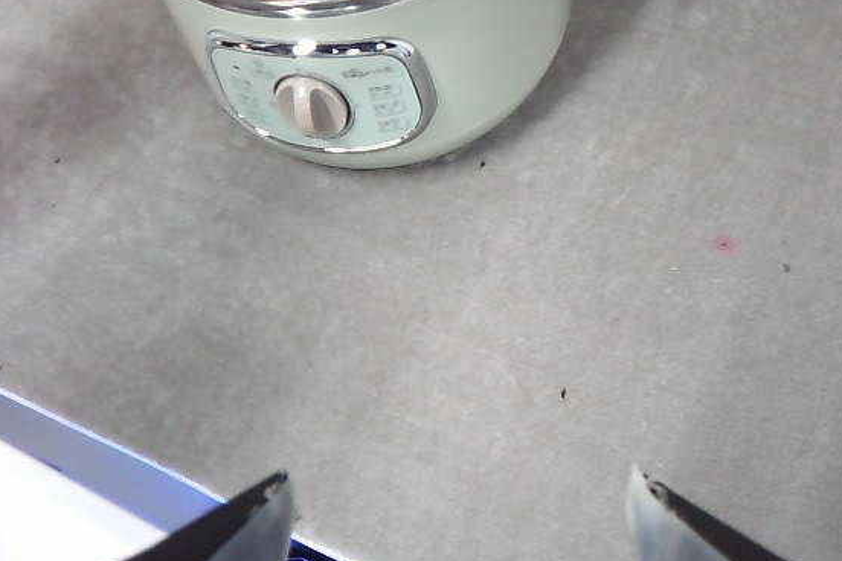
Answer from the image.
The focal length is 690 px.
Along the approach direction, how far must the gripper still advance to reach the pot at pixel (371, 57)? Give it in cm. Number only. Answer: 25.6
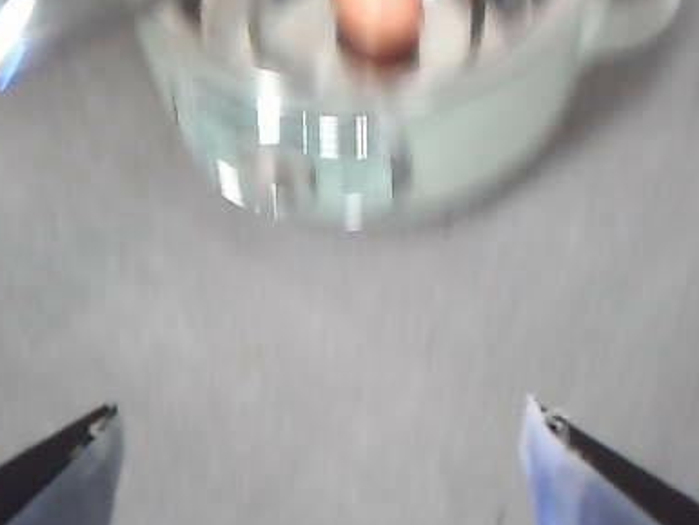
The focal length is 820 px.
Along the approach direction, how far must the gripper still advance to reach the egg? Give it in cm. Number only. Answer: 37.4
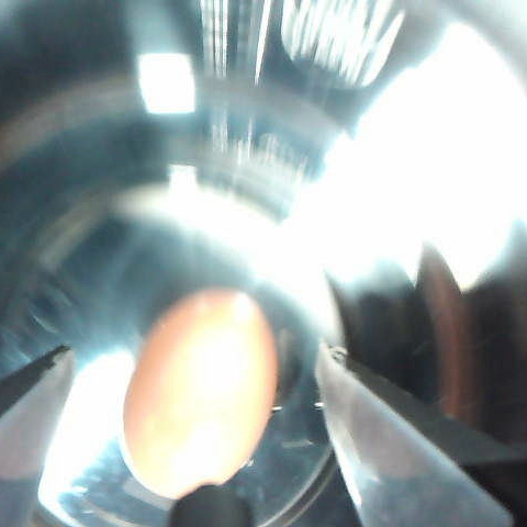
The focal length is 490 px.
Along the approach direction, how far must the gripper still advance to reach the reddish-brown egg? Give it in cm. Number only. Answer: 2.1
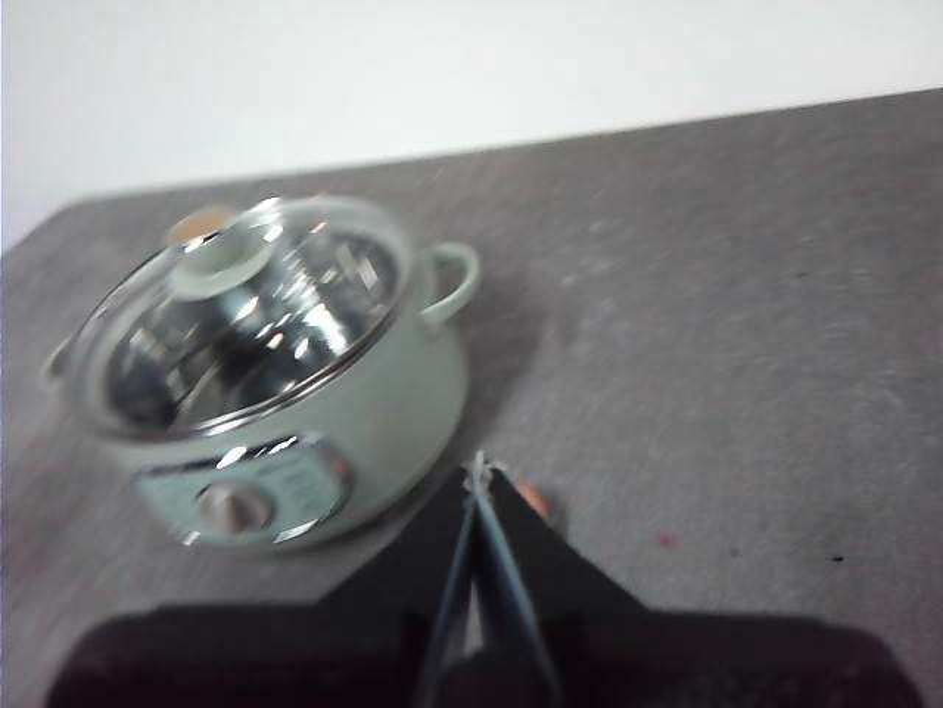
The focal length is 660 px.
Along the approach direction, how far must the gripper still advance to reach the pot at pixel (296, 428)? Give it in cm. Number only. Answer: 20.3
